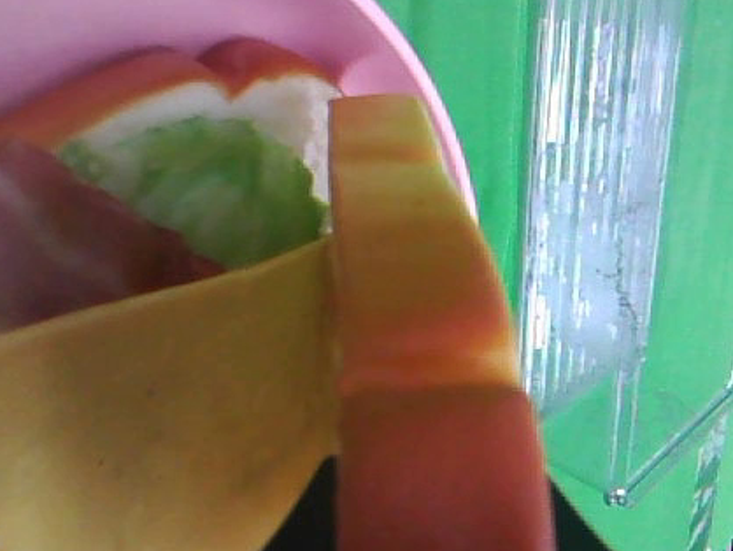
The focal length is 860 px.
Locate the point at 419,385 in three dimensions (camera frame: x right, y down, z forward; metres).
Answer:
(0.005, 0.011, 0.083)

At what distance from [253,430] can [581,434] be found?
0.571ft

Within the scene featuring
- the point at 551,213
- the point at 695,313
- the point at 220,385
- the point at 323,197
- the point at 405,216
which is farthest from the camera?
the point at 695,313

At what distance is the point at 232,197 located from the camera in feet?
0.543

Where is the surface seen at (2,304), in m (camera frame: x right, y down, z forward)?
(-0.053, 0.004, 0.131)

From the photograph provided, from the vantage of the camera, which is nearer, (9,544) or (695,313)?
(9,544)

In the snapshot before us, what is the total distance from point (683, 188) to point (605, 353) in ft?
0.495

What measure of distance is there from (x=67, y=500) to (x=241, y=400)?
0.034 metres

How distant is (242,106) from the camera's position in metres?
0.166

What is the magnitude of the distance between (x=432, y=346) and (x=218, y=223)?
0.086 metres

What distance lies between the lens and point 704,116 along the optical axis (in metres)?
0.387

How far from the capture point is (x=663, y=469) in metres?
0.324

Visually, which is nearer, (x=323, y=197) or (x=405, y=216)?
(x=405, y=216)

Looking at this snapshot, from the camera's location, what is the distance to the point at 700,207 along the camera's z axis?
0.393 metres

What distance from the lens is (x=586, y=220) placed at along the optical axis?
0.283m

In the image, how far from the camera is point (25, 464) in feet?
0.442

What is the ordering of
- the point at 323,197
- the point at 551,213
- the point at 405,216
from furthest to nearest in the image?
the point at 551,213, the point at 323,197, the point at 405,216

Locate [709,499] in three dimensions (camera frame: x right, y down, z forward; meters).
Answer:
(0.234, 0.153, 0.577)

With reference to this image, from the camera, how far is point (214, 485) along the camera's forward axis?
0.533 feet

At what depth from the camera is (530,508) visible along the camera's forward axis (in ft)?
0.246

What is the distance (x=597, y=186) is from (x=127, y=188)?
0.743 feet

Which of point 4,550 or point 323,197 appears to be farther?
point 323,197

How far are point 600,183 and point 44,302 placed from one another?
24.8cm
